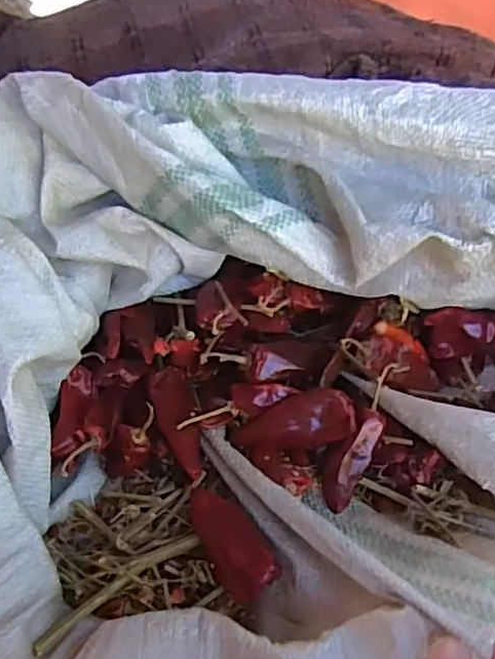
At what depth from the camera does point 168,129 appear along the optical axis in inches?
16.46

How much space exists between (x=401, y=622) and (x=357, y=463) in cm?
14.2

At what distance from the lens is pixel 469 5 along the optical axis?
5.220 feet

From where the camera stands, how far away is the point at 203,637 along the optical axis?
0.320 m

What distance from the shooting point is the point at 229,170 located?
441 millimetres

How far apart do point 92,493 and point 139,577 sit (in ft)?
0.276

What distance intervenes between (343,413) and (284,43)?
1.010ft

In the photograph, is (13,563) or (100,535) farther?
(100,535)

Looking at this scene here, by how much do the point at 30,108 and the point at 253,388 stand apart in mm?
233

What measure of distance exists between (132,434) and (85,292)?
10.4cm

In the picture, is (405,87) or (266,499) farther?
(405,87)

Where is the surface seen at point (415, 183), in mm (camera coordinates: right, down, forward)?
(111, -96, 461)

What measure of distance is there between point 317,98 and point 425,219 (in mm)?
100

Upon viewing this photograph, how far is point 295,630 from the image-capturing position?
355mm

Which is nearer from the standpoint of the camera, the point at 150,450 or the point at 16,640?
the point at 16,640

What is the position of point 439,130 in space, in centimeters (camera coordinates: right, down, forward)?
(11.5, -11.9, 42.3)

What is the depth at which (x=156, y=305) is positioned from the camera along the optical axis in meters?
0.494

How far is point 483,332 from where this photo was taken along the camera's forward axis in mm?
487

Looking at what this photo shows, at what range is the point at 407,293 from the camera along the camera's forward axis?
1.506ft

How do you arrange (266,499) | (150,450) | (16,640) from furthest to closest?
(150,450) > (266,499) > (16,640)

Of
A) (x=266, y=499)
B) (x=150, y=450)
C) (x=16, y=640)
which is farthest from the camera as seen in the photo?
(x=150, y=450)

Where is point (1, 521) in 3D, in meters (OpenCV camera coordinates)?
(-0.145, 0.113, 0.347)

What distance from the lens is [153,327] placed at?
47.4 centimetres
